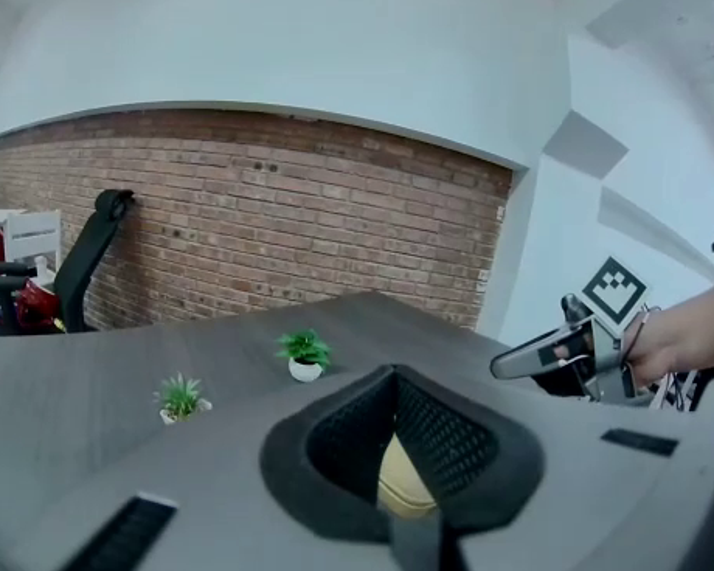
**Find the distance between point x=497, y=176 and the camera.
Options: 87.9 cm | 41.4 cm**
87.9 cm

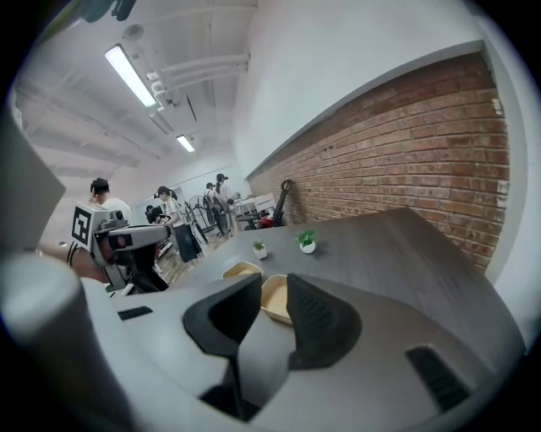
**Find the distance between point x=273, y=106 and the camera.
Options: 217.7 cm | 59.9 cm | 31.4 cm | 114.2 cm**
114.2 cm

